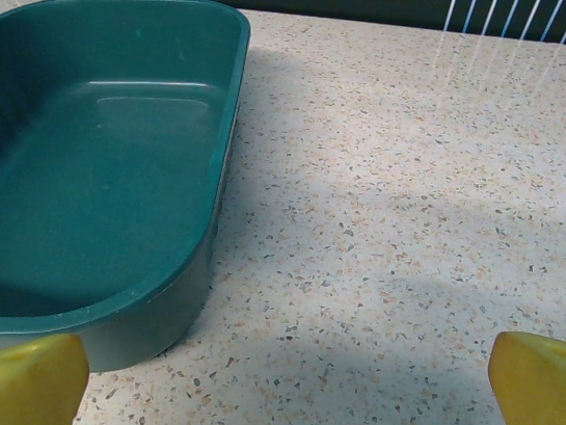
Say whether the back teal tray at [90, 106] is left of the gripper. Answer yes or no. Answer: Yes.
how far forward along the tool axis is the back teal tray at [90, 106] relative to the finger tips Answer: About 22.9 centimetres.
